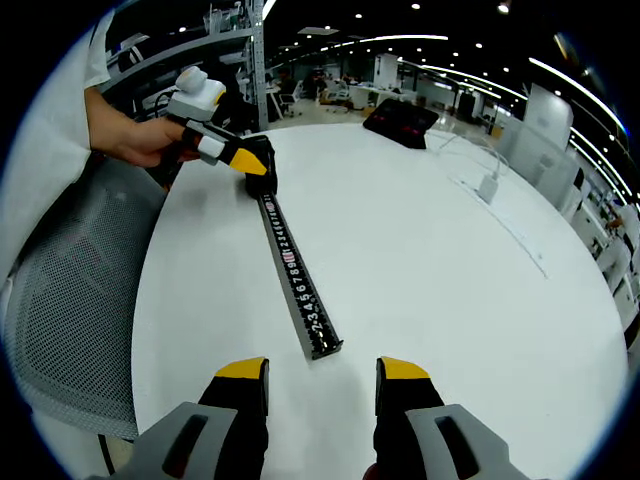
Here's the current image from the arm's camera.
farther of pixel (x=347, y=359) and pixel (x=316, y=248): pixel (x=316, y=248)
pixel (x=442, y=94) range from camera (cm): 358.7
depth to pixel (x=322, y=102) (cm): 396.4
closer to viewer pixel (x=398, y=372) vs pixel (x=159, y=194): pixel (x=398, y=372)
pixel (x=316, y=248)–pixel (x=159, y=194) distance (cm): 36.6
